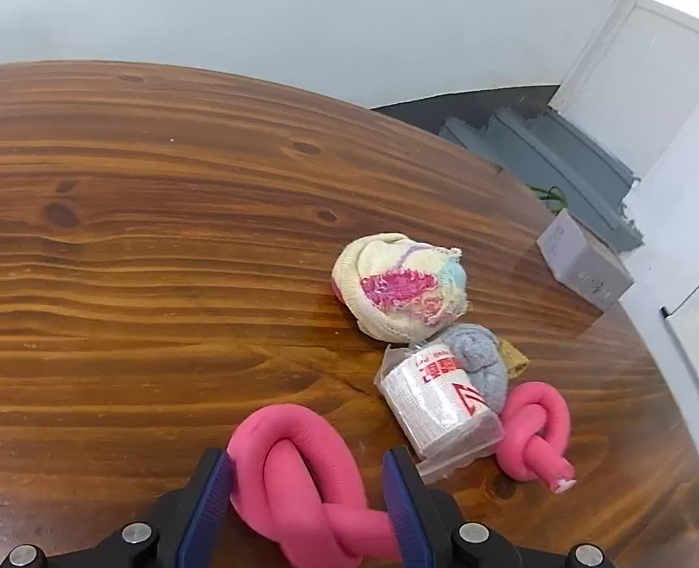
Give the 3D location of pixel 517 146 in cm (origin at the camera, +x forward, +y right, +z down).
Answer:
(162.9, 76.4, -64.4)

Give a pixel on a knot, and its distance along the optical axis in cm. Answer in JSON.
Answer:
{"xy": [300, 482], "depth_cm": 11.3}

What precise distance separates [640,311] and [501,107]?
1166mm

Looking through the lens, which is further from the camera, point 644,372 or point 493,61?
point 493,61

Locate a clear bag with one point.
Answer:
(436,404)

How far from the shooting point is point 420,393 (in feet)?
0.508

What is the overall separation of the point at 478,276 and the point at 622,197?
4.925ft

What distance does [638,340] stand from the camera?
445 millimetres

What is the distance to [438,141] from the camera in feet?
1.923

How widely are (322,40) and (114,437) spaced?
1689 mm

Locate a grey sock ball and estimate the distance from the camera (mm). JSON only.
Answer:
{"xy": [481, 361], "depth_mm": 179}

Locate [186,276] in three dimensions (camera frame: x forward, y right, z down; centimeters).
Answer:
(18.4, -7.9, -0.5)

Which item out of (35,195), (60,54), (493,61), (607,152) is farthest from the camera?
(493,61)

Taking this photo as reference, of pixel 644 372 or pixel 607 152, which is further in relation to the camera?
pixel 607 152

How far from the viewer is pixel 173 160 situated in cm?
25.5

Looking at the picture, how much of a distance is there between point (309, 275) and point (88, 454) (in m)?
0.148

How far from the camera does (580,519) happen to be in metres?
0.179

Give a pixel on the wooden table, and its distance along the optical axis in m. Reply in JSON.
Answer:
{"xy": [41, 287], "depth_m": 0.142}

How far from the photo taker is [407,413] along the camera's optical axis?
15.6 cm

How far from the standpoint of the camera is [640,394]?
1.102ft

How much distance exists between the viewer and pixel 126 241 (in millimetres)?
184

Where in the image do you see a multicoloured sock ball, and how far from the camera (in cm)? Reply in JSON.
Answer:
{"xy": [399, 287], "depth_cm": 18.2}
